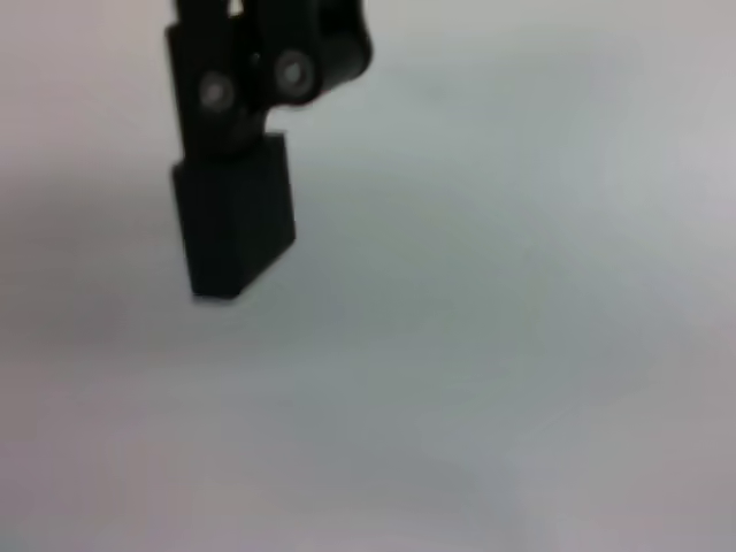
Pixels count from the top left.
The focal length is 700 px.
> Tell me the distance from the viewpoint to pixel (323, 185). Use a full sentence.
Pixel (323, 185) has a depth from the camera of 25.4 centimetres.
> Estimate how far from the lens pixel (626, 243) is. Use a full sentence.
As far as I can tell, pixel (626, 243) is 24.7 centimetres from the camera.
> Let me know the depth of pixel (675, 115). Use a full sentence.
The camera sees pixel (675, 115) at a depth of 26.5 centimetres.
